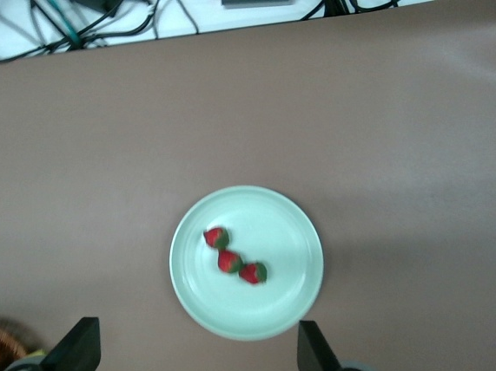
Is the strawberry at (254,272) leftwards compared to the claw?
no
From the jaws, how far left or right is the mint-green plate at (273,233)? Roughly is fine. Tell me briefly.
Around 8 centimetres to the right.
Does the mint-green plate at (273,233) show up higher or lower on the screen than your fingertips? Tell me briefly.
The mint-green plate at (273,233) is higher in the photo.
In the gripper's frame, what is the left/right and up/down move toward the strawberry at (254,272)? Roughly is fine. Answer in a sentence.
It's 5 centimetres to the right and 4 centimetres down in the gripper's frame.
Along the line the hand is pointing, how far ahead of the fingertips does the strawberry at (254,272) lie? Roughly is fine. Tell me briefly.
Roughly 27 centimetres ahead of the tips.
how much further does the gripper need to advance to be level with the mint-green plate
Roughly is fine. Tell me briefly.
Close to 29 centimetres.
